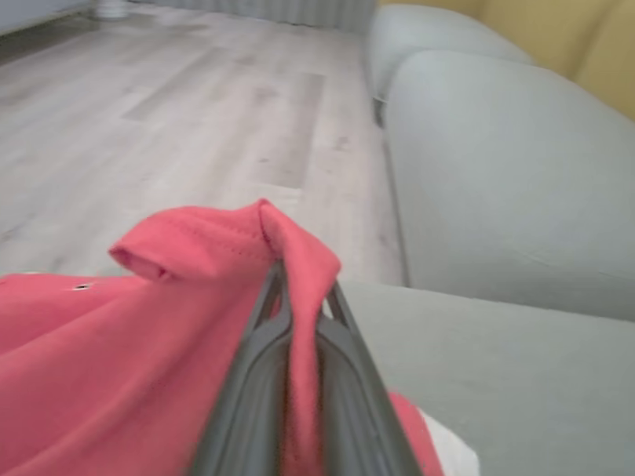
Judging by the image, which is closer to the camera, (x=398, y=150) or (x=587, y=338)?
(x=587, y=338)

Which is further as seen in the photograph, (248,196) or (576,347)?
(248,196)

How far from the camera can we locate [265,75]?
198.6 cm

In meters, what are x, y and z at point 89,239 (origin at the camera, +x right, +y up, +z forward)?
(-0.543, -0.004, 0.878)

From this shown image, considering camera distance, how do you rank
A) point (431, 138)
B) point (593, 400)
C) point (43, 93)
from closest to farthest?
point (593, 400), point (431, 138), point (43, 93)

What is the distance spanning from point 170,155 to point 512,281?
1080mm

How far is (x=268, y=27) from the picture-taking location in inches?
116.12

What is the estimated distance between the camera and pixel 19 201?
94.5cm

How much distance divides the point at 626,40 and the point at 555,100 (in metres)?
0.459

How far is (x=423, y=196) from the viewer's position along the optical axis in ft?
2.514

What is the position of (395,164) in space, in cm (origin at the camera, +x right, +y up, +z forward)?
(21.4, 20.3, 106.7)

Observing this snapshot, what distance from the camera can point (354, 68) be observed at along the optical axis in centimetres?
232.0

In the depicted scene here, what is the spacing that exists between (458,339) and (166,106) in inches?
61.02

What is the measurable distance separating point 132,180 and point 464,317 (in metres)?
1.032

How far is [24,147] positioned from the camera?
114.8 centimetres

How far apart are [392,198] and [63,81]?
1.509 meters

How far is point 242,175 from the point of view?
1.198m

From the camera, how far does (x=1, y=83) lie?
4.938 ft

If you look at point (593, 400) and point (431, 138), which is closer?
point (593, 400)

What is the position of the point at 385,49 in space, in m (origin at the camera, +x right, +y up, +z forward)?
(0.285, 0.791, 1.616)

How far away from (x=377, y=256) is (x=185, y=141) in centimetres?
79.9

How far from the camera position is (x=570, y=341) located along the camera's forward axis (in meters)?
0.338

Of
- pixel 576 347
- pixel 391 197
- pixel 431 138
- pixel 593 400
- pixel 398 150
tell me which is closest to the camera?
pixel 593 400
